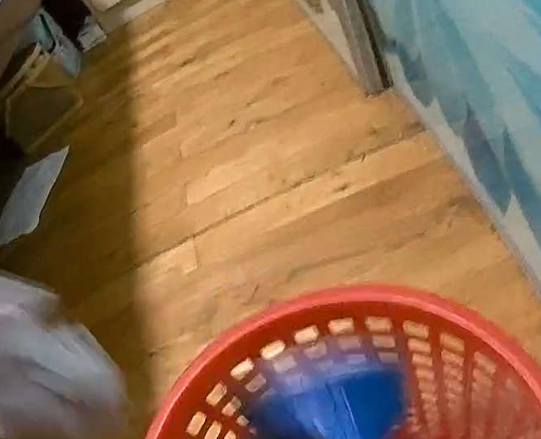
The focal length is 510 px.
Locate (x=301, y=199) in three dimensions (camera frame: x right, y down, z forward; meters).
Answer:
(0.045, -0.030, 0.745)

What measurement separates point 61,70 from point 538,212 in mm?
1306

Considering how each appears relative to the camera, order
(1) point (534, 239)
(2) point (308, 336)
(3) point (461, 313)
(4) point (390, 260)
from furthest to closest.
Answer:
(4) point (390, 260)
(1) point (534, 239)
(2) point (308, 336)
(3) point (461, 313)

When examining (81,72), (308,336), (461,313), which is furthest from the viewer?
(81,72)

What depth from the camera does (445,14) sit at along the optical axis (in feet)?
1.449

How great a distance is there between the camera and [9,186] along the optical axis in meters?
1.222

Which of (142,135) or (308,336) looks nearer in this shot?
(308,336)

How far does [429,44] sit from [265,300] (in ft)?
1.254

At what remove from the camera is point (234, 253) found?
2.390 ft

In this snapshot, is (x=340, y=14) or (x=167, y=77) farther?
(x=167, y=77)

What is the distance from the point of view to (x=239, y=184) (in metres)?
0.822

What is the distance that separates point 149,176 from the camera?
3.103ft

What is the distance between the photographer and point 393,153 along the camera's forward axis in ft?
2.413

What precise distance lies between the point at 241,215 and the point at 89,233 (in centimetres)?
33.0

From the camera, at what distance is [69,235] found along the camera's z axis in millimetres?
940

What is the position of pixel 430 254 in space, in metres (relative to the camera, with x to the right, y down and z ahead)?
(0.198, 0.038, 0.602)

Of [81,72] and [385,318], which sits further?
[81,72]

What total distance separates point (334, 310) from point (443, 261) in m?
0.323

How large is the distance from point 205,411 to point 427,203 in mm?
444

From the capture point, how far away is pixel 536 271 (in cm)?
49.9

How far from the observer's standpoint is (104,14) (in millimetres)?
1592

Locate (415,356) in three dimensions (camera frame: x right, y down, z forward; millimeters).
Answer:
(100, 91, 325)

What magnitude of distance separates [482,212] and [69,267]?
699mm
